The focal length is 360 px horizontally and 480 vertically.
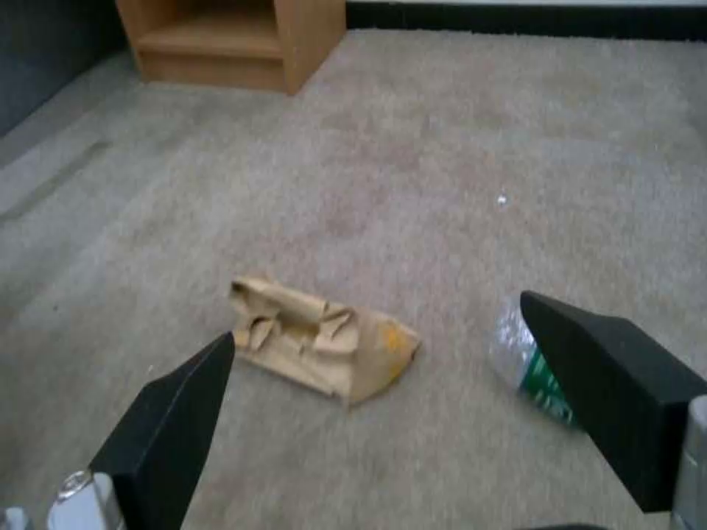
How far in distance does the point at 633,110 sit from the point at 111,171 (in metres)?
0.845

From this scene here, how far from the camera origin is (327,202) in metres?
0.492

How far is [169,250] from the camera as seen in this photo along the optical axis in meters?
0.458

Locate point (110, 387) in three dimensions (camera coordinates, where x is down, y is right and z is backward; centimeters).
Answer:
(9.4, -23.5, -34.5)

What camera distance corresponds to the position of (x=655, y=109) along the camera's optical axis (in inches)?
22.08

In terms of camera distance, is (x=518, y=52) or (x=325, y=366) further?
(x=518, y=52)

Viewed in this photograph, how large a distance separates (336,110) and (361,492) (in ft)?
1.665

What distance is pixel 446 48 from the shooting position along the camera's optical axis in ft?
2.552

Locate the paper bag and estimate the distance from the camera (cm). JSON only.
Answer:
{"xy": [319, 343], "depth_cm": 30.2}

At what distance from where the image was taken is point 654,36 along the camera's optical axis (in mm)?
708

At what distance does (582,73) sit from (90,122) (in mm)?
943

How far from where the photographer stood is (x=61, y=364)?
36.7 cm

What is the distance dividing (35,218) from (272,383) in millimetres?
459

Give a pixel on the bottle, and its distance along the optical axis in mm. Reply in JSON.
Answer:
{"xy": [524, 361], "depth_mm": 277}

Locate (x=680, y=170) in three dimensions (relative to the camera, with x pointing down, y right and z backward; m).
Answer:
(-0.086, 0.427, -0.465)

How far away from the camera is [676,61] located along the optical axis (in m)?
0.652

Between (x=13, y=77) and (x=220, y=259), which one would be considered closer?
(x=220, y=259)

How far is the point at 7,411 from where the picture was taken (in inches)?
13.37

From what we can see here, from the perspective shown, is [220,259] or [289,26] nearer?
[220,259]
